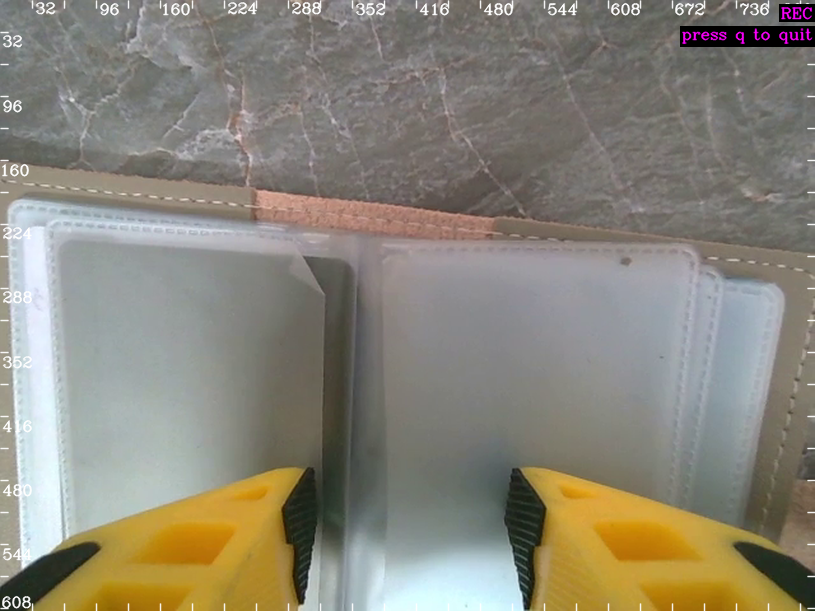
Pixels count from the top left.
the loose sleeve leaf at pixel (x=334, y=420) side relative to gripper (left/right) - Left.
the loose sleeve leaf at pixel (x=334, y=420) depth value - 91 mm.
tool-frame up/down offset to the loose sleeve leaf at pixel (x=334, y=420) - 13 mm up.
